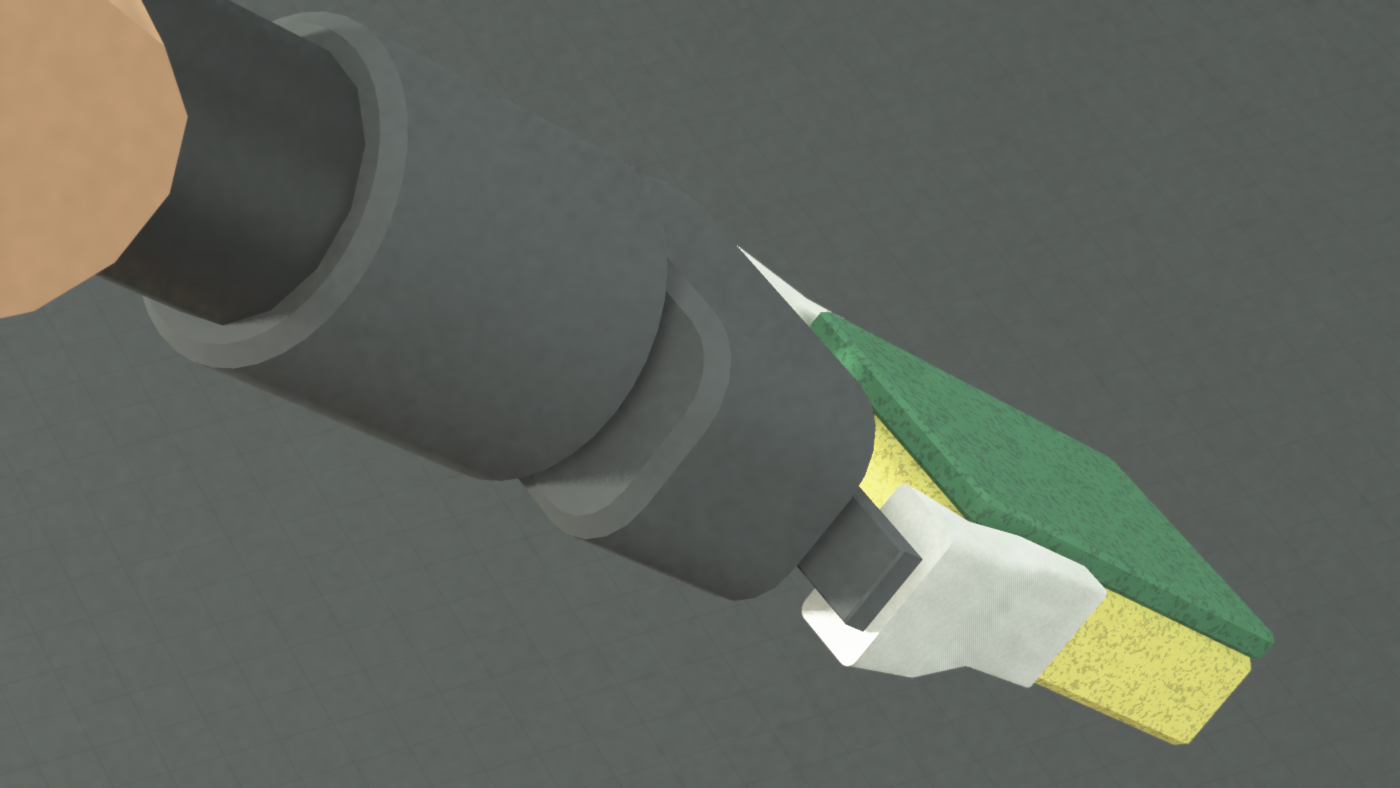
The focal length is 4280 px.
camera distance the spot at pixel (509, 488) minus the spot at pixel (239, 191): 69.2 cm
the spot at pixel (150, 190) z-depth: 61.5 cm
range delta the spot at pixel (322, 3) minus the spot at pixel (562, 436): 81.4 cm
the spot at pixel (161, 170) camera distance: 61.3 cm
